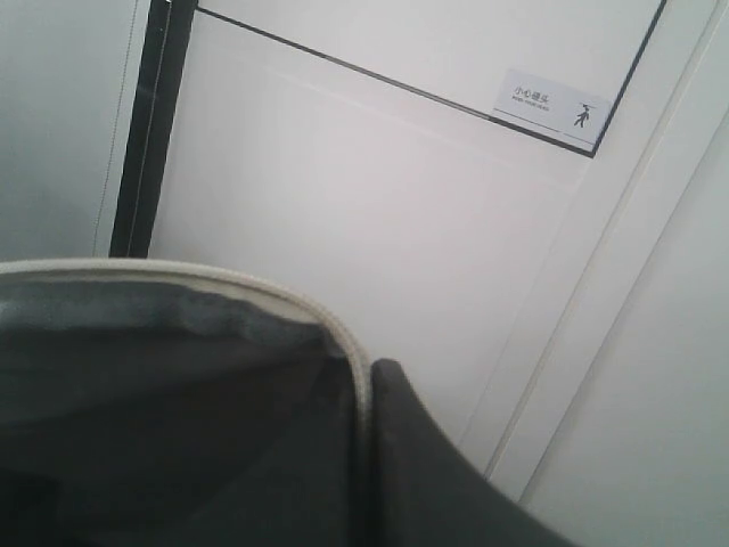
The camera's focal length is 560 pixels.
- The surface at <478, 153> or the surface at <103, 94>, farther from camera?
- The surface at <103, 94>.
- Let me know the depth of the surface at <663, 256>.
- 724 mm.
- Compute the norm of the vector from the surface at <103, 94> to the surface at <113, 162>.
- 107 mm.
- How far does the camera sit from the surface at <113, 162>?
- 920 mm.
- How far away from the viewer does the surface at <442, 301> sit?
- 840 mm.
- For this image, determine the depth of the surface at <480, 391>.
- 856 mm.
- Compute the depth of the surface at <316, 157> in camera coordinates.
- 852 mm.
